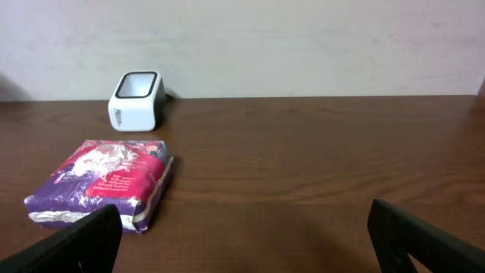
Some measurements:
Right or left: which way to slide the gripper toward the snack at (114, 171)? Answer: left
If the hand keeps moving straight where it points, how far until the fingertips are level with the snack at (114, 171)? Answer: ~165 mm
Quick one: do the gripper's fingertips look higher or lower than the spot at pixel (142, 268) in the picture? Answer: higher
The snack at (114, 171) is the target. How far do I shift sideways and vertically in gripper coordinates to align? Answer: left: 146 mm / down: 83 mm
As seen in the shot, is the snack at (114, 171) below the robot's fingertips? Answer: no
